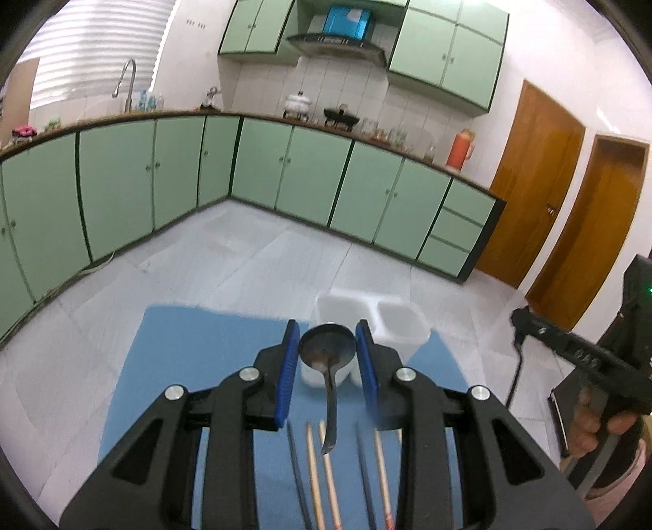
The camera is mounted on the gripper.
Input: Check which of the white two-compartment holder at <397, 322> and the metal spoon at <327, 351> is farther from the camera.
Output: The white two-compartment holder
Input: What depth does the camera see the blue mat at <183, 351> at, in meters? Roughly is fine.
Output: Approx. 0.31 meters
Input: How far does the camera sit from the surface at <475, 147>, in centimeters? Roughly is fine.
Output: Approx. 178 centimeters
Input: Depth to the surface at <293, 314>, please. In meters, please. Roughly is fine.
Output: Approx. 1.16 meters
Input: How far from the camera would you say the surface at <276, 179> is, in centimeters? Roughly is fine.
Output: Approx. 189 centimeters
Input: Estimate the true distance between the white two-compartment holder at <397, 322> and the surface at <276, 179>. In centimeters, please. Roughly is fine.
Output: Approx. 181 centimeters
